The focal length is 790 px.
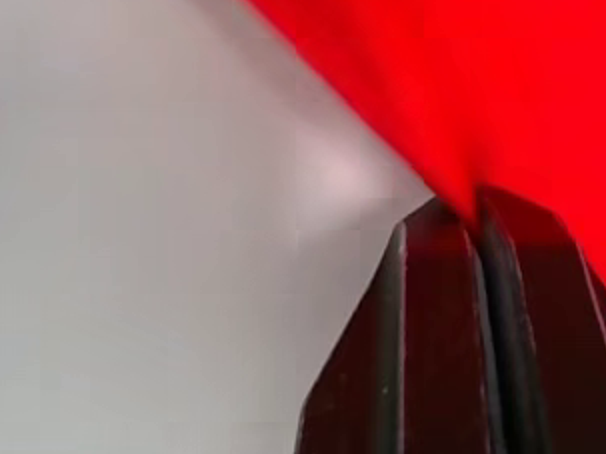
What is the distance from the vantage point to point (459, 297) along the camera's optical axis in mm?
68

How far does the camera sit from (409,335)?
66 millimetres

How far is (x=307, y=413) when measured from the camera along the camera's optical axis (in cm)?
6.6

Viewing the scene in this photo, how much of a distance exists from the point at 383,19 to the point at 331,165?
17 mm

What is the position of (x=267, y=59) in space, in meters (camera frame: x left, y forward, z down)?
(0.004, 0.087, -0.019)

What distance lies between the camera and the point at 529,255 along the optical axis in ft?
0.225

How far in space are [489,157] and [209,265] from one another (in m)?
0.035

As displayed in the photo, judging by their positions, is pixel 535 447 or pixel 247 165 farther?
pixel 247 165

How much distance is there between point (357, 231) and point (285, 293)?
0.038 feet

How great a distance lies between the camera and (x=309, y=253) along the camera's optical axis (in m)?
0.093

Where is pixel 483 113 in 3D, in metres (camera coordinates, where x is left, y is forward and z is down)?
(-0.021, 0.090, -0.013)

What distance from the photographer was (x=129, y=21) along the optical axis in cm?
9.1

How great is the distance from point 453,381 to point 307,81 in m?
0.040

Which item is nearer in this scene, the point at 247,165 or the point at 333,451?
the point at 333,451

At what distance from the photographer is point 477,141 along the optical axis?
0.089 meters

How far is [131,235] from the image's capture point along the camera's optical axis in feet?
0.316

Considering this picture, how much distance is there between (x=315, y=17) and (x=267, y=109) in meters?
0.012

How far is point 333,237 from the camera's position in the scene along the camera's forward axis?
0.302ft

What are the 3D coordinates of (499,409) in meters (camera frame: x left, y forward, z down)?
(-0.015, 0.061, 0.014)

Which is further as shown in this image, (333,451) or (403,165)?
(403,165)
